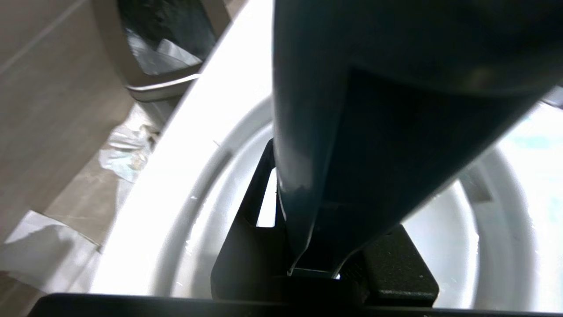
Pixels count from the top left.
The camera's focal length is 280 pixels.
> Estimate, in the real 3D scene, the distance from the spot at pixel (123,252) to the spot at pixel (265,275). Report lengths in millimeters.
approximately 167 millimeters
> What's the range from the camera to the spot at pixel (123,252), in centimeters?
approximately 19.2 centimeters
